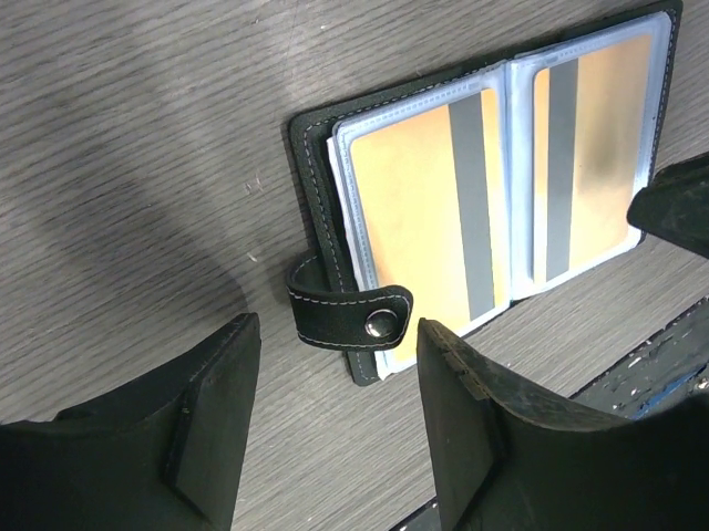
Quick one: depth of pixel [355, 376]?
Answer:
about 18.0 cm
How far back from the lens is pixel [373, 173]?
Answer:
about 14.1 cm
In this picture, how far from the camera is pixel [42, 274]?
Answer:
about 11.9 cm
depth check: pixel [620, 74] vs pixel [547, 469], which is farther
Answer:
pixel [620, 74]
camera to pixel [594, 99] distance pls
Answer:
about 17.1 cm
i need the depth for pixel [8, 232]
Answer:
about 11.2 cm
